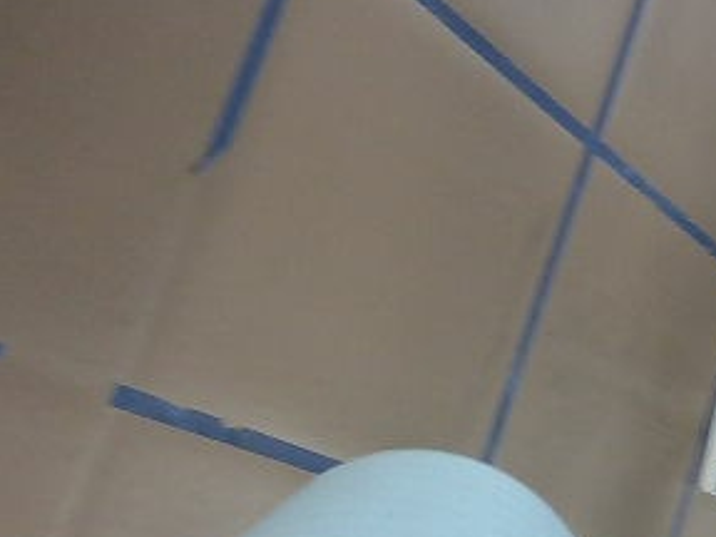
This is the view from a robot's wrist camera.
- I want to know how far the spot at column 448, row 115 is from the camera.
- Approximately 24.2 in
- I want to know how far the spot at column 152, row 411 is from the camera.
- Approximately 20.4 in
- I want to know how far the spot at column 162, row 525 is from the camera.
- Approximately 20.9 in
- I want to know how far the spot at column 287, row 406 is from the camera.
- Approximately 22.4 in
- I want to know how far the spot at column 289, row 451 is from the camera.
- Approximately 22.6 in
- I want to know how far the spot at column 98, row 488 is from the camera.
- Approximately 19.9 in
